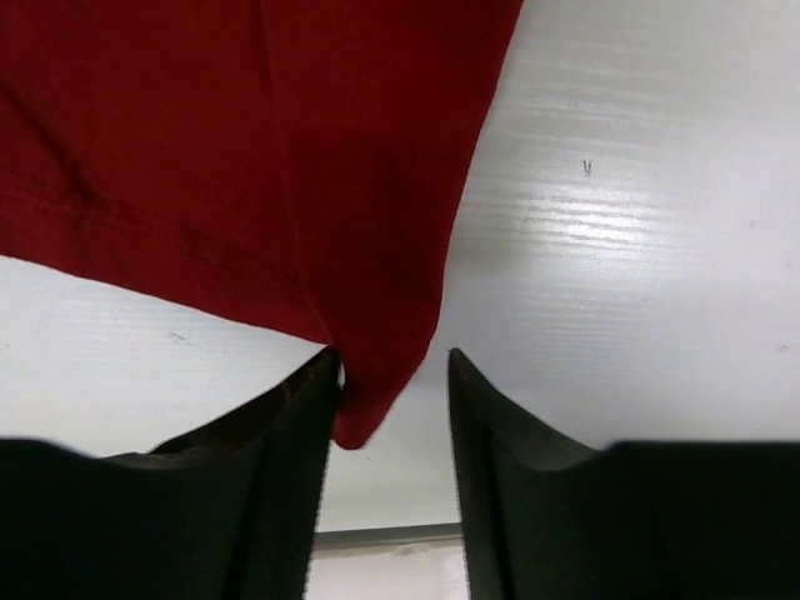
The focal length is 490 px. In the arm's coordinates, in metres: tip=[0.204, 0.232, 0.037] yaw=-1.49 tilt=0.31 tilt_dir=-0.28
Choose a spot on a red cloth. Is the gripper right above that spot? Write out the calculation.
Red cloth: pixel (248, 161)
Where the gripper would land: (388, 331)
Offset right in the image ≈ -0.037 m
Offset up in the image ≈ 0.054 m
Image right, in the arm's axes = (cos(yaw), sin(yaw)) = (cos(-1.49), sin(-1.49)) = (0.081, -0.997)
Image up, in the arm's axes = (-sin(yaw), cos(yaw)) = (0.997, 0.081)
Move = offset right * image right + offset up * image up = -0.037 * (0.081, -0.997) + 0.054 * (0.997, 0.081) = (0.051, 0.041) m
Target = tip + move = (0.204, 0.232) + (0.051, 0.041) = (0.255, 0.273) m
Distance to move = sqrt(0.051^2 + 0.041^2) = 0.065 m
Lined up (within 0.02 m)? 0.065 >= 0.02, so no
